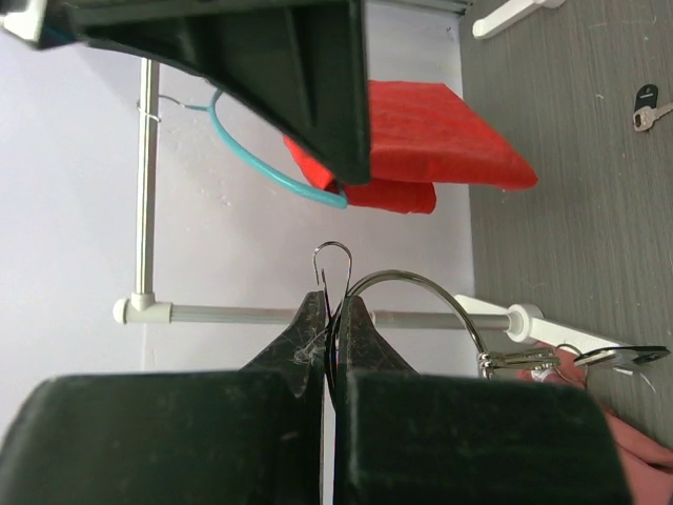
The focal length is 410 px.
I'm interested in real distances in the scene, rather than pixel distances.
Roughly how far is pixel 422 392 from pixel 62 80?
0.85 metres

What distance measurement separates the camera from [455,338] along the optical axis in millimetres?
777

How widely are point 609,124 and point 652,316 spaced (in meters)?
0.23

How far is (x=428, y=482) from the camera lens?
2.9 centimetres

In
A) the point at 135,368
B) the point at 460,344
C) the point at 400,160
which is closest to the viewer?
the point at 400,160

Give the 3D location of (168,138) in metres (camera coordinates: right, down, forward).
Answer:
(-0.293, -0.202, 0.714)

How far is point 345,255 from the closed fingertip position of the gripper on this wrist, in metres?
0.61

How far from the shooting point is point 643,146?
45.2cm

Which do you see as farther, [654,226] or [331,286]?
[331,286]

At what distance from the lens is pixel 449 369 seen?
766 millimetres

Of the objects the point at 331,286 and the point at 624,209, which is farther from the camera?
the point at 331,286

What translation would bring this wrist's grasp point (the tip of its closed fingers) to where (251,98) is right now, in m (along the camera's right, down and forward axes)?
(-0.031, -0.077, 0.010)

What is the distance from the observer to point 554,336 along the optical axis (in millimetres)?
545

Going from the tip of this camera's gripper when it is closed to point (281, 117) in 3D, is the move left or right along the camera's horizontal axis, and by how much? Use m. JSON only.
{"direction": "left", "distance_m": 0.020}

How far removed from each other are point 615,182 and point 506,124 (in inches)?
9.73

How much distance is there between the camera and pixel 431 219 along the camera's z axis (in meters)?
0.81

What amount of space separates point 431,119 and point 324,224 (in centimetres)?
31.4

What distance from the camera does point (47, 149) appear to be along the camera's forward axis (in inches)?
26.10

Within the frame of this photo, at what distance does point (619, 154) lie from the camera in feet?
1.57

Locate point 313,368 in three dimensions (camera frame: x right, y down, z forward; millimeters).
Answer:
(-4, 22, 79)

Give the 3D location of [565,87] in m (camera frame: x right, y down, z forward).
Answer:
(0.316, -0.230, 0.564)

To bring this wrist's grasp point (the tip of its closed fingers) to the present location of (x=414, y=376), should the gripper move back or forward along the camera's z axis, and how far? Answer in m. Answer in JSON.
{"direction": "back", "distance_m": 0.115}

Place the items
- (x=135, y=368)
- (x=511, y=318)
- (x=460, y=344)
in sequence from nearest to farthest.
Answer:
(x=511, y=318) → (x=135, y=368) → (x=460, y=344)

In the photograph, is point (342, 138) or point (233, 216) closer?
point (342, 138)

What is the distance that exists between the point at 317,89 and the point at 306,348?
0.11m

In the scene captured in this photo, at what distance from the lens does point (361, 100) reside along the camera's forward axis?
0.16 meters

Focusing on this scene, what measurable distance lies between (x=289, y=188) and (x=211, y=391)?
1.140 feet
